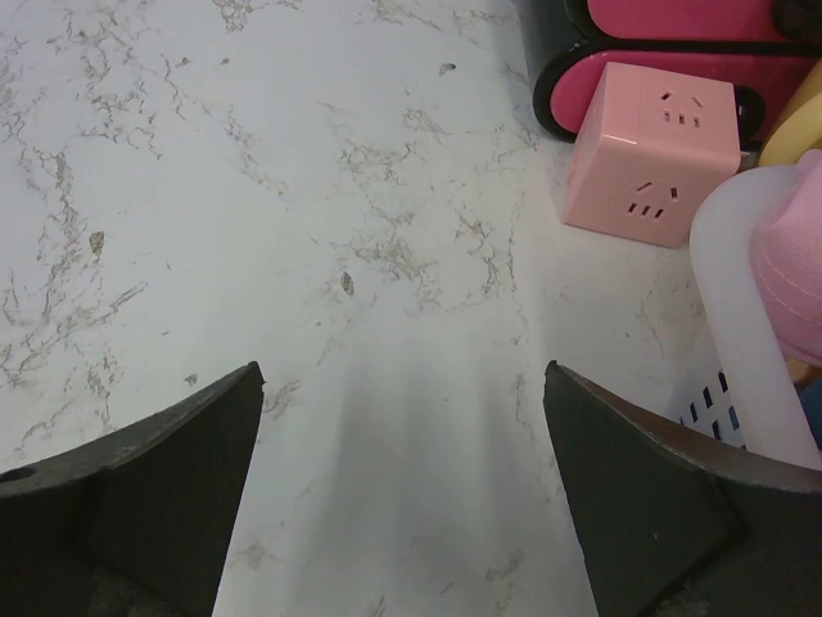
1. How far left/right must the TCP travel to sit in line with the pink cloth at (786, 241) in mm? Use a full sentence.
In the left-right direction, the pink cloth at (786, 241) is displaced from the claw by 91 millimetres right.
2. Please say distance from gripper finger tip until the pink cube socket at (658, 142). Measure in mm. Use a full sentence.
The pink cube socket at (658, 142) lies roughly 154 millimetres from the fingertips.
3. what is distance of the pink cloth at (786, 241) to the camera
Measure in mm. Use a full sentence.
The estimated depth of the pink cloth at (786, 241) from the camera is 117 millimetres.
